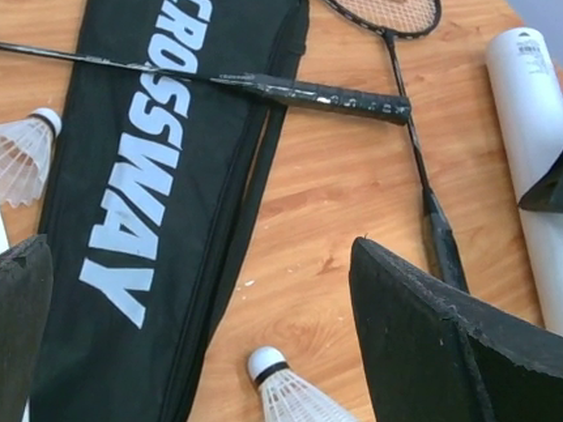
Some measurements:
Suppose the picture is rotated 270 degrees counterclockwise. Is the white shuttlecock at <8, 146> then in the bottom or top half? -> top
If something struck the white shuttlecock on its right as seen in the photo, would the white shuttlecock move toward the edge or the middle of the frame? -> the edge
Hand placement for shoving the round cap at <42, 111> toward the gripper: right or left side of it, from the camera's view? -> left
